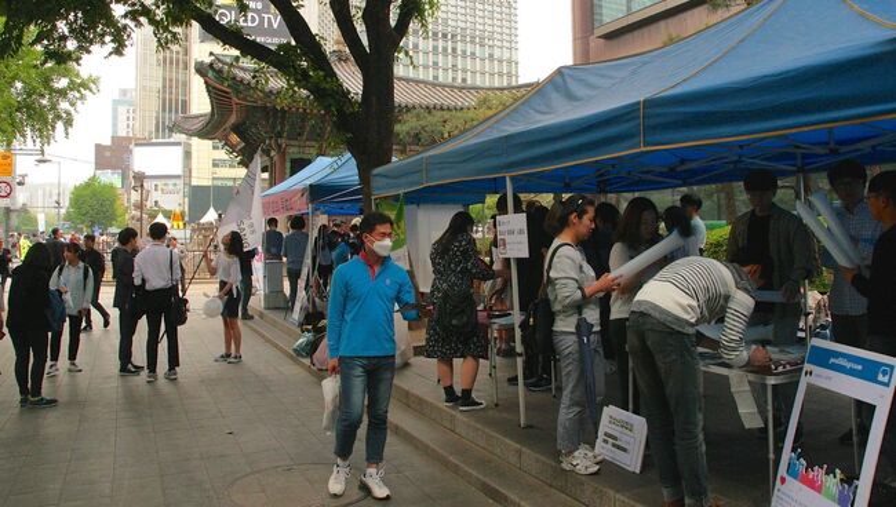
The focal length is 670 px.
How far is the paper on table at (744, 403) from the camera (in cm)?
368.4
